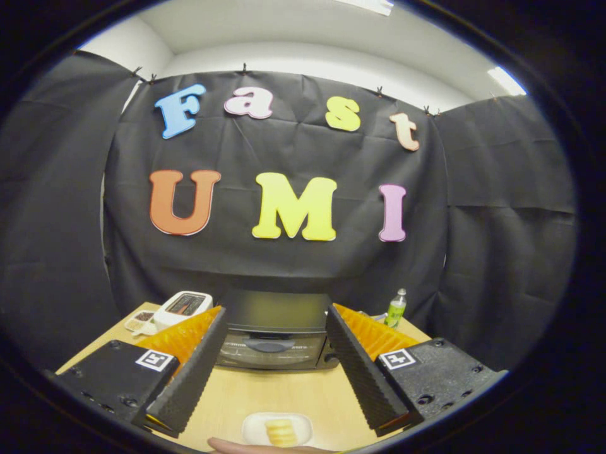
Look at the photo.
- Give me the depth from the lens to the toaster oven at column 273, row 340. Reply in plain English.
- The range from the camera to the toaster oven at column 273, row 340 is 36.2cm.
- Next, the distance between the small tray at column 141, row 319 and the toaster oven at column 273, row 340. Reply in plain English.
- The vector from the small tray at column 141, row 319 to the toaster oven at column 273, row 340 has a length of 51.5cm.
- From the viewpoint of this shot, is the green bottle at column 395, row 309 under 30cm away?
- no
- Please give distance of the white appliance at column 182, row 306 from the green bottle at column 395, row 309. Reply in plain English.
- The straight-line distance between the white appliance at column 182, row 306 and the green bottle at column 395, row 309 is 66.2cm.
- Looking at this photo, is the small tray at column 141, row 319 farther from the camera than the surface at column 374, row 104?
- no
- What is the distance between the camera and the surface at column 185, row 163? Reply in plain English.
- From the viewpoint of this photo, the surface at column 185, row 163 is 74.0cm away.
